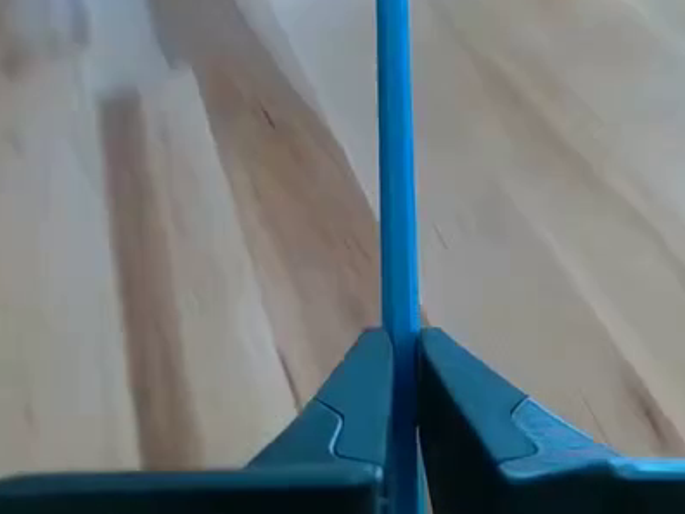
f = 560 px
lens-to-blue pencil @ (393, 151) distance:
11 cm
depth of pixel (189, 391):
16 cm
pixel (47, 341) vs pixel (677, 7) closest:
Pixel (47, 341)
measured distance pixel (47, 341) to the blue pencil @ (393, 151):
13 cm
